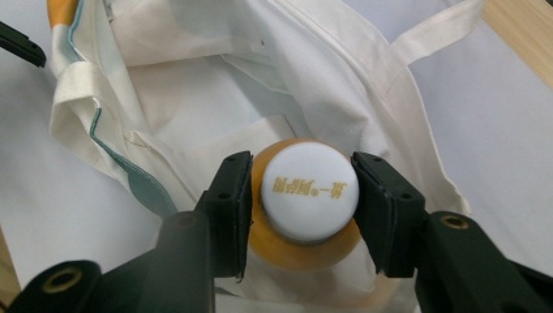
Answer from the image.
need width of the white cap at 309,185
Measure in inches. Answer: Around 1.2 inches.
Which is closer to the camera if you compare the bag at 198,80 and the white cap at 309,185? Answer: The white cap.
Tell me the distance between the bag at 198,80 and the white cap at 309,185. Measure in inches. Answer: Around 8.7 inches.
